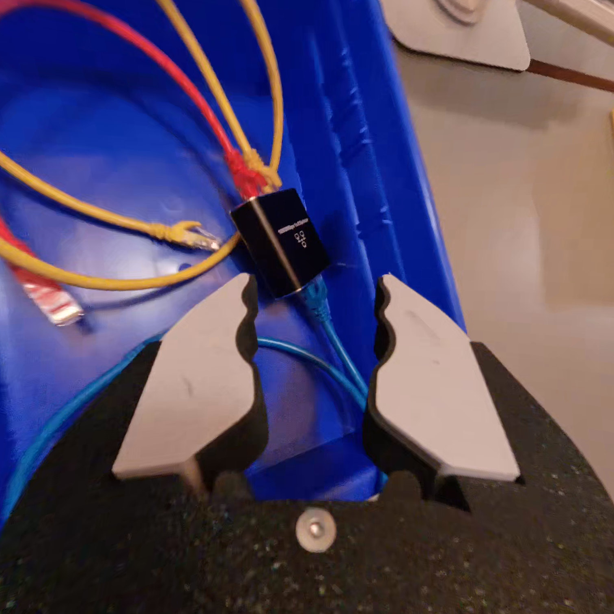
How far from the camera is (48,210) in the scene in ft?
0.60

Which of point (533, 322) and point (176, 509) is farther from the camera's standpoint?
point (533, 322)

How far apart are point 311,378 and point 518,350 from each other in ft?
0.74

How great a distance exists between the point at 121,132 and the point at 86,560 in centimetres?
22.5

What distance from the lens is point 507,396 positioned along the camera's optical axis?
7.4 cm

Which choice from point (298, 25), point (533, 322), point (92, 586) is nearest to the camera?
point (92, 586)

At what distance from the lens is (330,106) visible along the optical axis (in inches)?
7.99

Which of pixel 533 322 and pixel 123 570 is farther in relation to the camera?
pixel 533 322

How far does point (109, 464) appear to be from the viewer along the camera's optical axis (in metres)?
0.06

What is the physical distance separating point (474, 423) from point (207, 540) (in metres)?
0.05

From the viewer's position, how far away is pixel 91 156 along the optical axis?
0.20 meters

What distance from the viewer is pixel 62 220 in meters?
0.19

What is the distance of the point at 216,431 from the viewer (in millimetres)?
68

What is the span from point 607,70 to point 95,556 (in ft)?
2.52

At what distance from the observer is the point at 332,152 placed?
20.4 centimetres

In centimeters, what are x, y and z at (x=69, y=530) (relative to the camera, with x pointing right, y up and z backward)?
(-3.8, -3.6, -5.4)

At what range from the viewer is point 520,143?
0.37m

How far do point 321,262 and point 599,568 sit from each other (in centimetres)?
17.8

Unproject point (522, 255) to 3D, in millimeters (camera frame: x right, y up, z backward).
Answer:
(230, 55, -340)

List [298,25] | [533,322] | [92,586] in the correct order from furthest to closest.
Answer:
[533,322] → [298,25] → [92,586]

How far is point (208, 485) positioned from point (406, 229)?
0.14 m

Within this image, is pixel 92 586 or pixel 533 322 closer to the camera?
pixel 92 586

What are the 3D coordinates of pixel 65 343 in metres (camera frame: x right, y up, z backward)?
(-0.127, -0.019, -0.178)
